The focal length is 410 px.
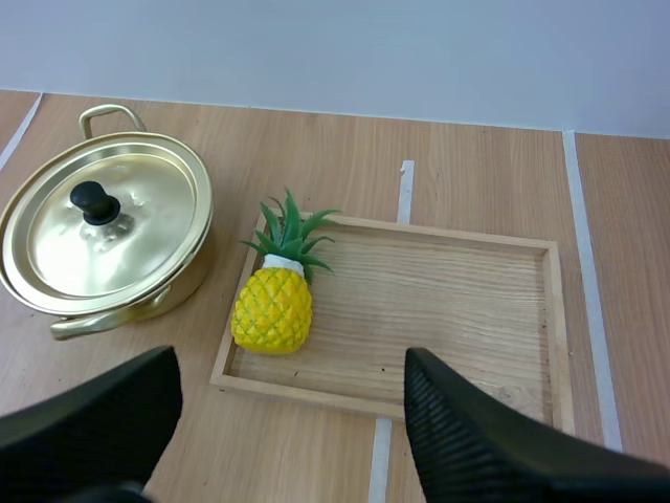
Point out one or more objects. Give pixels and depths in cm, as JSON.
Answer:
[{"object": "small yellow toy pineapple", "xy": [272, 311], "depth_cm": 28.0}, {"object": "wooden tray", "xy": [471, 304], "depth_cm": 33.6}, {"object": "bench", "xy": [471, 178], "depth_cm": 40.5}]

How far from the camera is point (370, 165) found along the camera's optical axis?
42.0cm

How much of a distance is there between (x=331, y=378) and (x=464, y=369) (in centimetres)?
10.3

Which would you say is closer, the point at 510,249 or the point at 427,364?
the point at 427,364

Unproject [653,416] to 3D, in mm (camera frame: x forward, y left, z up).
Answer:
(298, -234, -119)

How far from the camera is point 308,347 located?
327mm

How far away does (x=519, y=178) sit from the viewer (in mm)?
402

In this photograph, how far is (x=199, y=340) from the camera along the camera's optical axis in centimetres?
34.3

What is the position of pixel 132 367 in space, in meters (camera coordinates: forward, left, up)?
(0.096, 0.049, -0.026)

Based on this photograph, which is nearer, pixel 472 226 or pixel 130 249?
pixel 130 249

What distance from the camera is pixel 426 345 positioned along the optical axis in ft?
1.059

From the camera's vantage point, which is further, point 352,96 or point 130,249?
point 352,96

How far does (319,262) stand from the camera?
323 millimetres

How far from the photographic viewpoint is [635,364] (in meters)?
0.315

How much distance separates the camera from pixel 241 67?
41.9cm

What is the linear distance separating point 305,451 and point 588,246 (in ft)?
0.988

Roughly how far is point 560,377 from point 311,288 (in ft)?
0.663

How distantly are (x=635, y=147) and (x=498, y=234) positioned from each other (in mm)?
186
